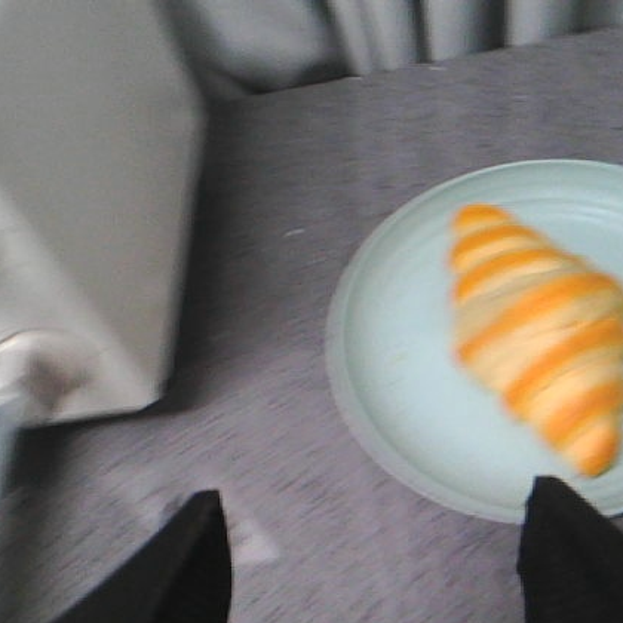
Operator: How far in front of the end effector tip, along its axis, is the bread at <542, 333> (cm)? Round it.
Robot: Still 21 centimeters.
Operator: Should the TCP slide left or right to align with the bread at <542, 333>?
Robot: Looks like right.
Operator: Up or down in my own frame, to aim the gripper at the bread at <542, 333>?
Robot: Move down.
